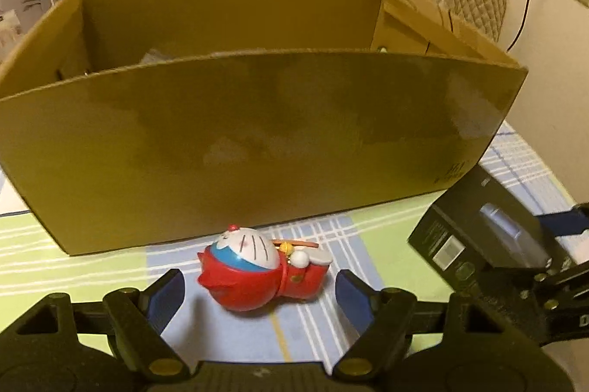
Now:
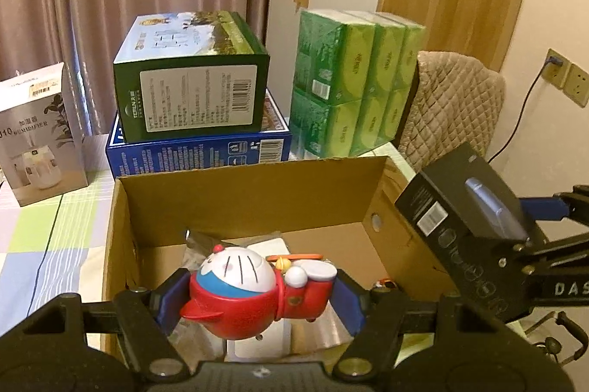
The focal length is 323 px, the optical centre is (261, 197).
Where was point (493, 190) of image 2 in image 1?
moved
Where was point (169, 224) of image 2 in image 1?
[132, 47]
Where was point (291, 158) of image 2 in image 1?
hidden
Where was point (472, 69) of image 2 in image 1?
out of view
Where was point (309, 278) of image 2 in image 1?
moved
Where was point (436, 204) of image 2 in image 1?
moved
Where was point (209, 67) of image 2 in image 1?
out of view
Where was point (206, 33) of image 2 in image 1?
out of view
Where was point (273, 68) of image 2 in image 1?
out of view
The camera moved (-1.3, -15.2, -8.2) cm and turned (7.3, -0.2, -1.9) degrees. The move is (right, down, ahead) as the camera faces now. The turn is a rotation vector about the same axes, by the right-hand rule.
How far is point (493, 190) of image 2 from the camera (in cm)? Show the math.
Same point in image 1: it moved, so can't triangulate
Estimated depth ≈ 19.9 cm
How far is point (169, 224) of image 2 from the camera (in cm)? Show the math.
Same point in image 1: (132, 47)
Lens distortion: too large to triangulate
Estimated depth ≈ 38.5 cm
